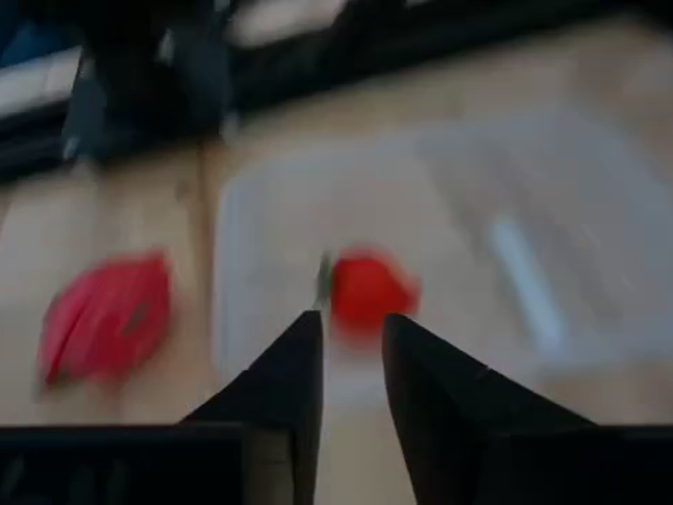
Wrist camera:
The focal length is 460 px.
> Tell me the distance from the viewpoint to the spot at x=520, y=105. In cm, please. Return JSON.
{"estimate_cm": 31}
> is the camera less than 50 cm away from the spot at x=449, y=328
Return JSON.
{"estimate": true}
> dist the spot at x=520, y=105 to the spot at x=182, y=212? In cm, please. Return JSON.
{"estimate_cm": 23}
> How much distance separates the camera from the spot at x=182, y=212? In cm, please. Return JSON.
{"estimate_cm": 28}
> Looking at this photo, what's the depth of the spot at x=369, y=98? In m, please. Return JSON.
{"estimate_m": 0.33}
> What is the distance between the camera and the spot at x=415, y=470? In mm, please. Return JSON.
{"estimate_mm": 84}
